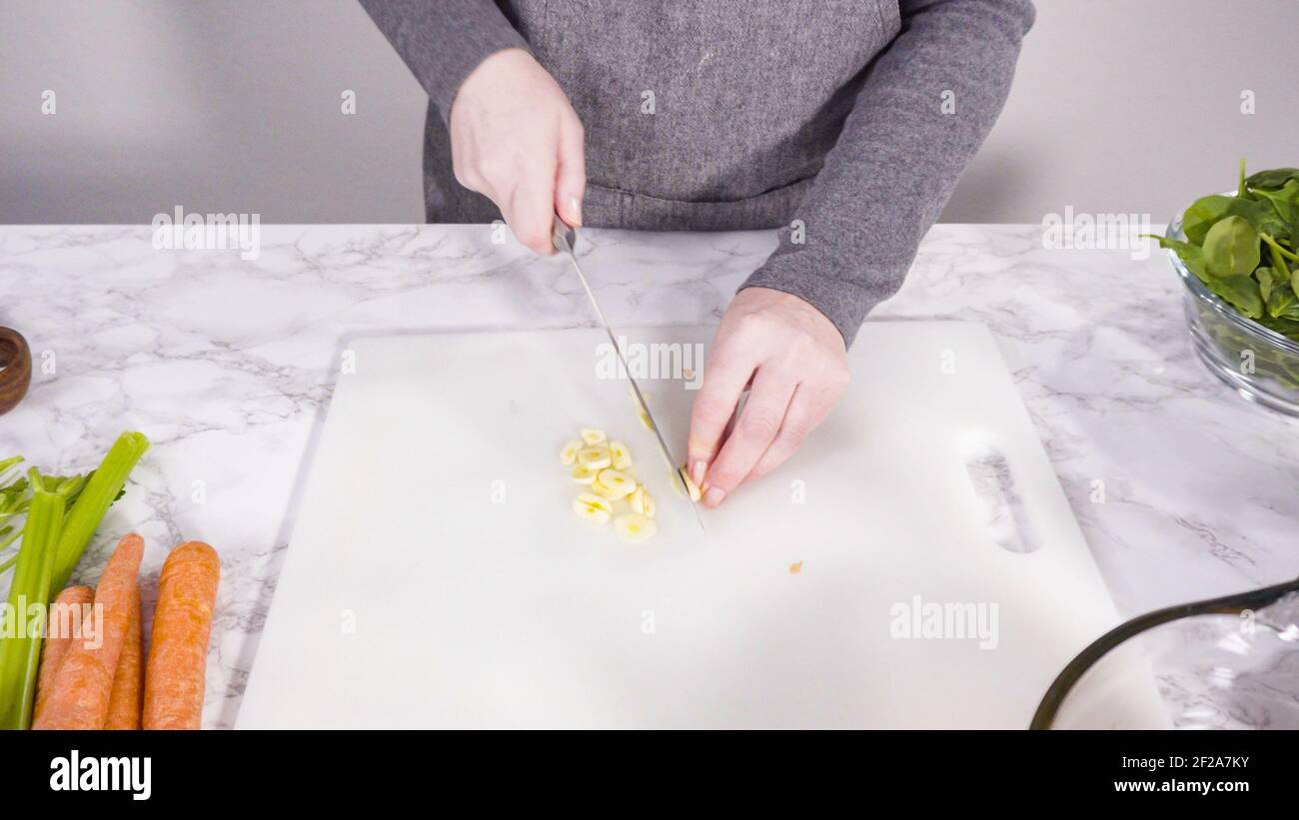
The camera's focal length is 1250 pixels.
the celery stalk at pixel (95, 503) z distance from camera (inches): 27.9
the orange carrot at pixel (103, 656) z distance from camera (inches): 24.8
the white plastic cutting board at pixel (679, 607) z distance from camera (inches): 27.3
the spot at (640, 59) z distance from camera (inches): 33.4
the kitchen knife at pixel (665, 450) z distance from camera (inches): 29.4
